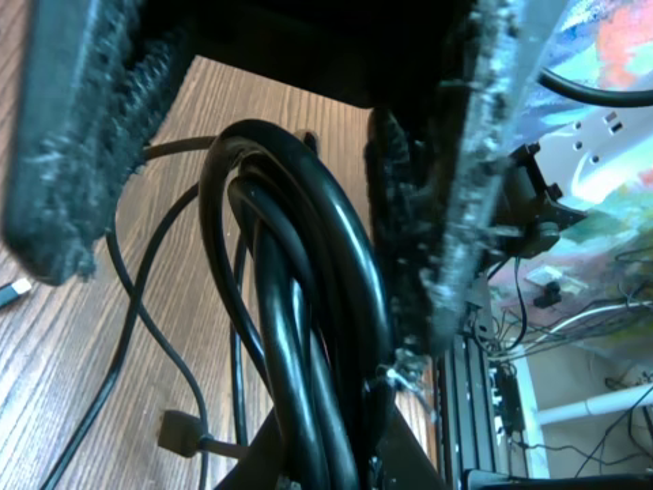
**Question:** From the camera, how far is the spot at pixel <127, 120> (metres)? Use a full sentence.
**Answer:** The depth of the spot at pixel <127, 120> is 0.071m.

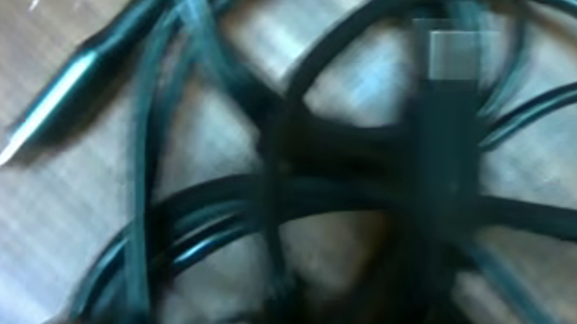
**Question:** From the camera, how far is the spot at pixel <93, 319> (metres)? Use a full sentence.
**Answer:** The depth of the spot at pixel <93, 319> is 0.128m.

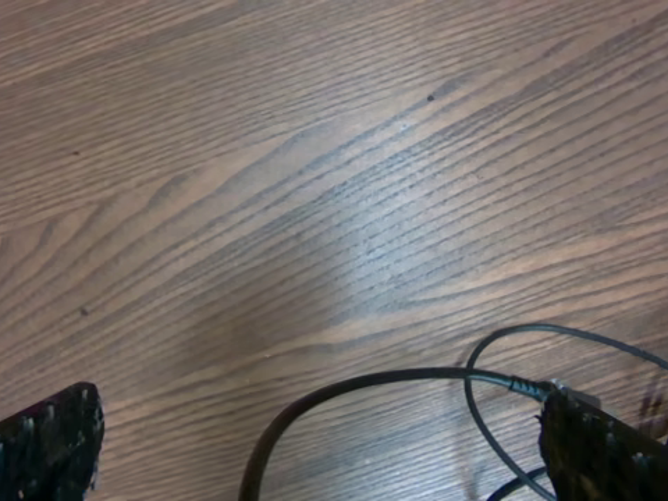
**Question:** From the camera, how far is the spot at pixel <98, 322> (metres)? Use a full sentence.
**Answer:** The depth of the spot at pixel <98, 322> is 0.275m.

